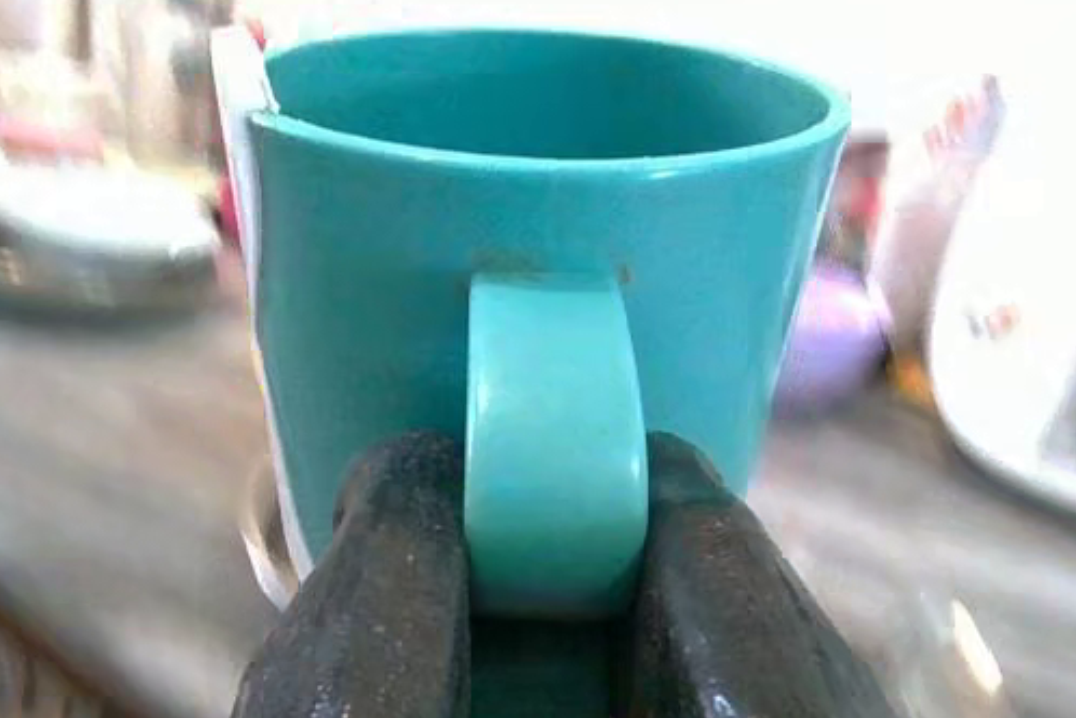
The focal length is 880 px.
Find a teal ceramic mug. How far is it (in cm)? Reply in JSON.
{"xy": [536, 238], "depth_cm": 8.6}
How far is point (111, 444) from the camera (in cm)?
39.8
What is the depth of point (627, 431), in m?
0.07
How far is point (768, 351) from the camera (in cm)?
11.5
